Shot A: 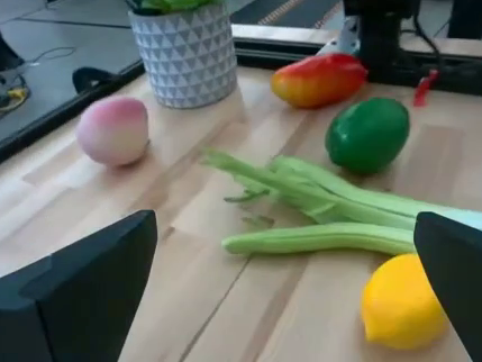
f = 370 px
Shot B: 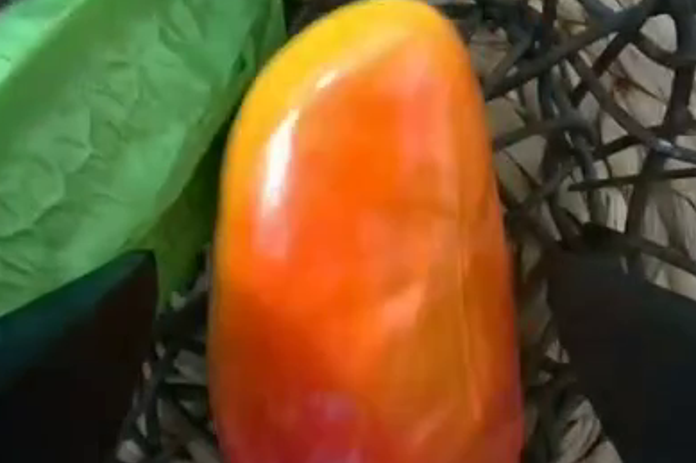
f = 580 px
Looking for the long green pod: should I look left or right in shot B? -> left
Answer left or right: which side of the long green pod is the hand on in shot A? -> left
